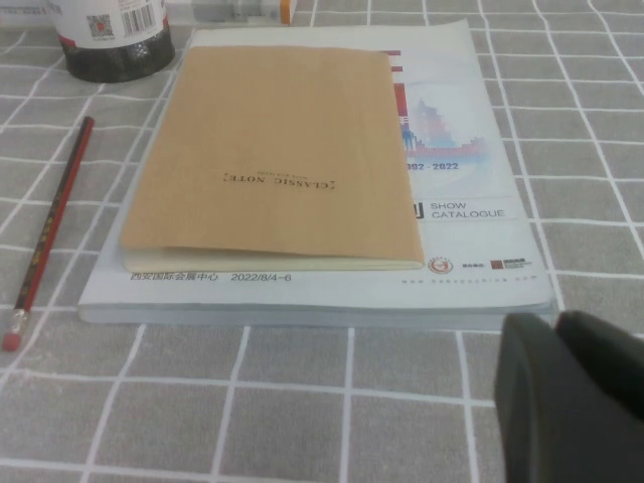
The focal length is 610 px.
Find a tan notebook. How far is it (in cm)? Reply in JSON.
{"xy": [276, 168], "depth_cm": 32.8}
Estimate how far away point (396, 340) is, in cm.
27.2
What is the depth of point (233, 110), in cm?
36.9
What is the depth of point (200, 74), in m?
0.402
